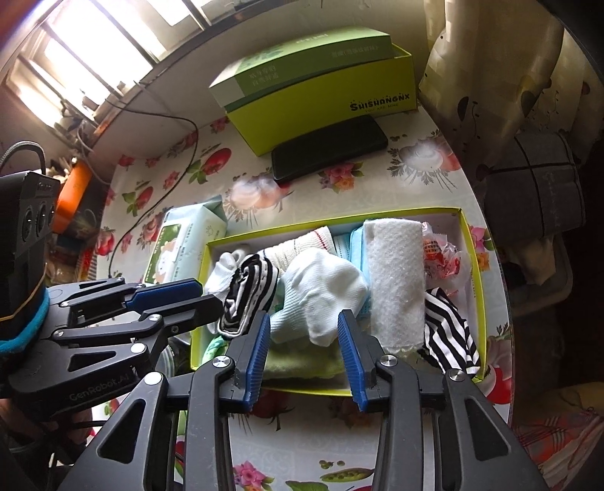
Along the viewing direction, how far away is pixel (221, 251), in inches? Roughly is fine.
11 inches
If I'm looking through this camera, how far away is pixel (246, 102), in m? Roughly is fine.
0.26 meters
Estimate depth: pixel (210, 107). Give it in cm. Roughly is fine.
42 centimeters
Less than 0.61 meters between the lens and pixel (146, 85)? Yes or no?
Yes
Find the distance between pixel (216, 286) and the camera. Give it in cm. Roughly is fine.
22 centimeters
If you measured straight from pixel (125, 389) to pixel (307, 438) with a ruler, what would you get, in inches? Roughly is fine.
7 inches
